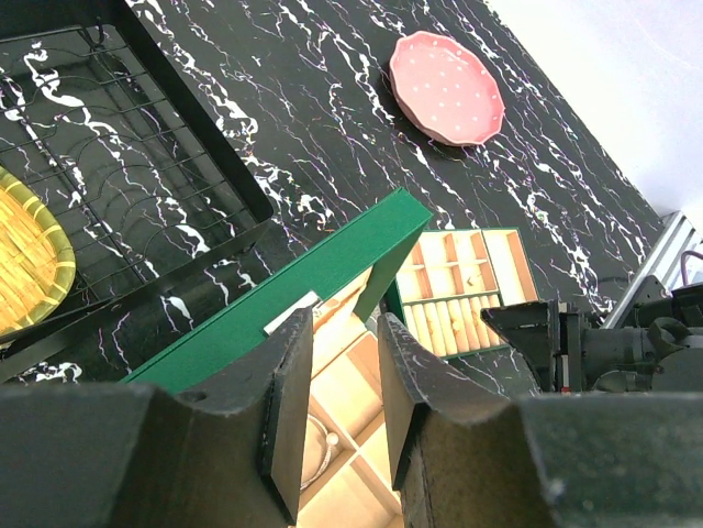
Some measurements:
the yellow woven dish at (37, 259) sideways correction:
Left by 24.5 cm
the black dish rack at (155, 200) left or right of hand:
Left
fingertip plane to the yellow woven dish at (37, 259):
13.6 cm
